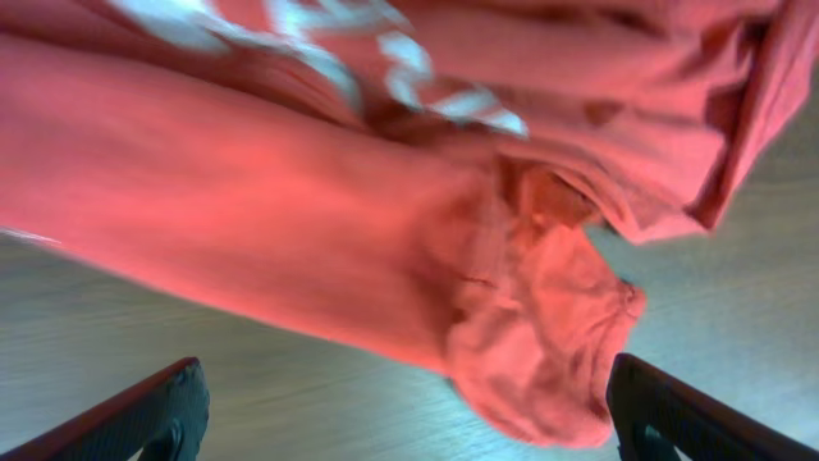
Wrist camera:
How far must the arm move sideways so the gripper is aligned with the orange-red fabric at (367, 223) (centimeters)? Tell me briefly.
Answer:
Something like 1.9cm to the left.
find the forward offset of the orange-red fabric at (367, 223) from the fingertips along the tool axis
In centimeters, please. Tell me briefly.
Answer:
Around 10.3cm to go.
